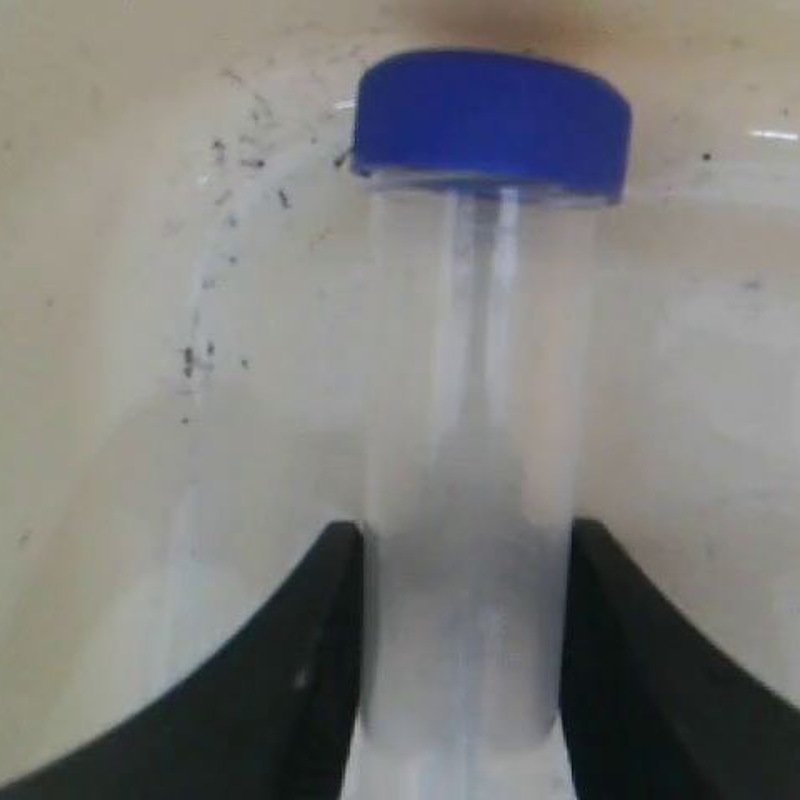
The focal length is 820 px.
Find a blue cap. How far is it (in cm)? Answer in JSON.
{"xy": [489, 122], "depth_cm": 8.1}
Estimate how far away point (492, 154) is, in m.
0.081
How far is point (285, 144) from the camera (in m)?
0.120
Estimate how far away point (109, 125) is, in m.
0.108
